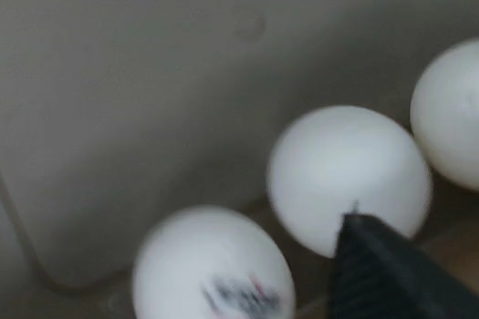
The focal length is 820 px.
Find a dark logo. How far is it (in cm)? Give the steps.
Position in the image: (244, 303)
Endpoints: (208, 304), (281, 309)
Span in pixels = sqrt((281 - 208)**2 + (309 - 304)**2) = 73 px
Real span ~ 1.7 cm
Depth = focal length * real span / span in pixels = 820 * 1.7 / 73 = 19.1 cm
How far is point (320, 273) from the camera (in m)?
0.227
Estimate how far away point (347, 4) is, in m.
0.246
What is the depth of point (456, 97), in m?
0.208
